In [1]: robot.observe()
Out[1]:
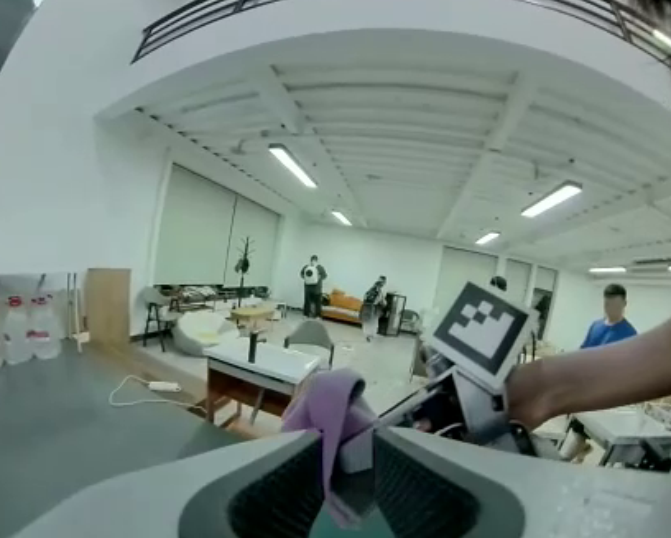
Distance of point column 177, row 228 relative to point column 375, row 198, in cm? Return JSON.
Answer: {"answer_cm": 339}
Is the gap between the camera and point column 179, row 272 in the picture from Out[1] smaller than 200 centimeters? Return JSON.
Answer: {"answer": false}
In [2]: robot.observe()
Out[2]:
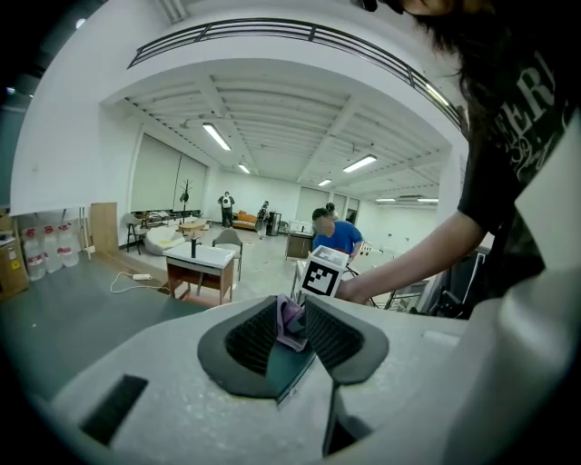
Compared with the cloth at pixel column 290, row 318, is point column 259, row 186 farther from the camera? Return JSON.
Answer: {"answer": true}
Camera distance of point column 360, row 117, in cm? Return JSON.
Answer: {"answer_cm": 162}
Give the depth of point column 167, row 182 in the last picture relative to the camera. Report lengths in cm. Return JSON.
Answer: {"answer_cm": 303}
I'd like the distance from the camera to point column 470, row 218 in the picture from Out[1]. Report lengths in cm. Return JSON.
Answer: {"answer_cm": 437}
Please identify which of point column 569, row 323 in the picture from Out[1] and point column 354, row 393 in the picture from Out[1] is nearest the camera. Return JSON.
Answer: {"answer": "point column 354, row 393 in the picture from Out[1]"}
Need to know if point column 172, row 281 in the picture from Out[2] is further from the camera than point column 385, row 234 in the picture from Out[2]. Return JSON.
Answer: {"answer": false}
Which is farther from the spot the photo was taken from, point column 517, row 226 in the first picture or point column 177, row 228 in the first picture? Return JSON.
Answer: {"answer": "point column 517, row 226 in the first picture"}
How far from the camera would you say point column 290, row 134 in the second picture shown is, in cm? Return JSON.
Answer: {"answer_cm": 258}
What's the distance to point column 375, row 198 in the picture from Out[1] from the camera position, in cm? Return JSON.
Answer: {"answer_cm": 458}
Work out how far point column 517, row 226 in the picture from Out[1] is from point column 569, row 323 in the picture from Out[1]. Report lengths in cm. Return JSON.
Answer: {"answer_cm": 219}
